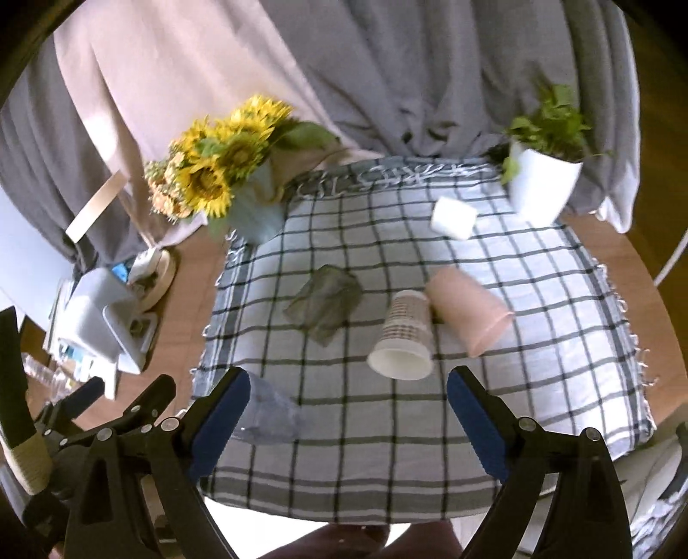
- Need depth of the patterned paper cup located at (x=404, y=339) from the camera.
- 27.1 cm
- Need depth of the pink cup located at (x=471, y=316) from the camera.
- 27.3 cm
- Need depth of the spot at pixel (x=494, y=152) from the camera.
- 46.3 cm
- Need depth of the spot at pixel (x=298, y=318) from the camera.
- 35.8 cm
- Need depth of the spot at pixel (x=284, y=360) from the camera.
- 35.8 cm
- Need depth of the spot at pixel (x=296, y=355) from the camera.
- 35.9 cm
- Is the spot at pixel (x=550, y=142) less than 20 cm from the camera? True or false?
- false
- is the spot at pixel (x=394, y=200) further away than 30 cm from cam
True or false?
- true
